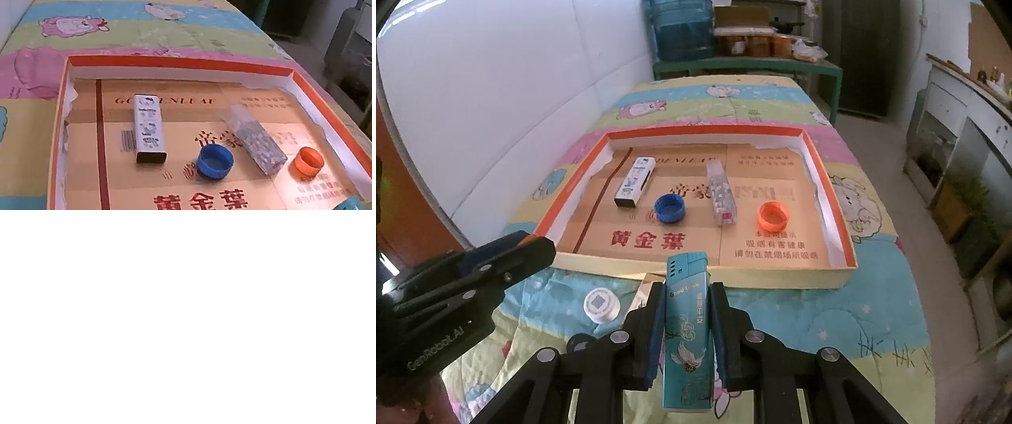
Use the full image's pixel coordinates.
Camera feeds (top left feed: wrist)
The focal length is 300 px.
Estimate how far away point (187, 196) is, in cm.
23.3
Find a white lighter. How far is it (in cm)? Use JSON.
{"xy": [149, 134], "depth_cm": 25.4}
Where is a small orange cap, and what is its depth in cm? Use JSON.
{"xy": [309, 162], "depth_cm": 29.0}
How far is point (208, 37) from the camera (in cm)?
49.9
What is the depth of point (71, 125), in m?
0.257
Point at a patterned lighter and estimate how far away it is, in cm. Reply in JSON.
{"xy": [257, 139], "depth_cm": 27.2}
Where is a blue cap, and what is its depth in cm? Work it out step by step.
Location: (215, 160)
Edges: (198, 154), (230, 170)
Apparent size = sqrt((230 - 198)^2 + (170 - 154)^2) = 36 px
True size: about 3.1 cm
Depth = focal length * true size / apparent size = 300 * 3.1 / 36 = 25.8 cm
